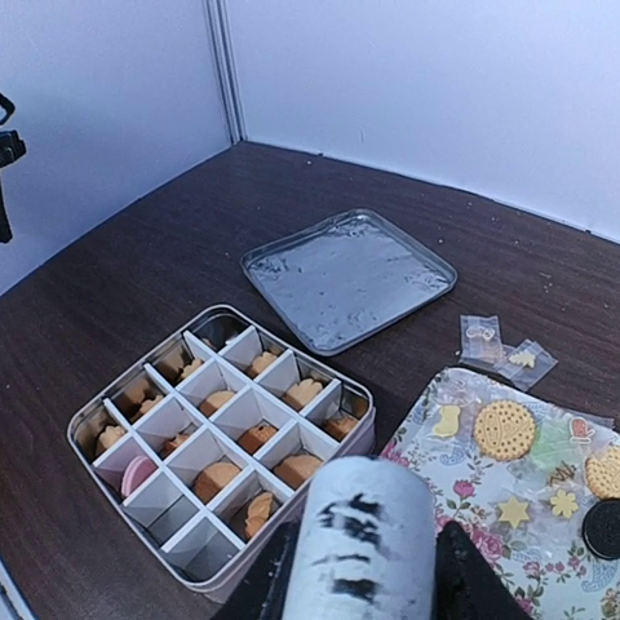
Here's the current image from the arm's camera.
* **EE-frame delta to the floral tray near (541,558):** Right: 12.1 centimeters, down: 17.2 centimeters and forward: 9.8 centimeters
* **tool tip to the golden cookie near (504,425):** 24.9 centimeters
* **the white cylinder near (363,562) fingertip range:** 3.7 centimeters
* **required lateral move for the pink cookie near (142,465):** Left
* **remaining stroke from fingertips to the pink cookie near (142,465):** 14.2 centimeters
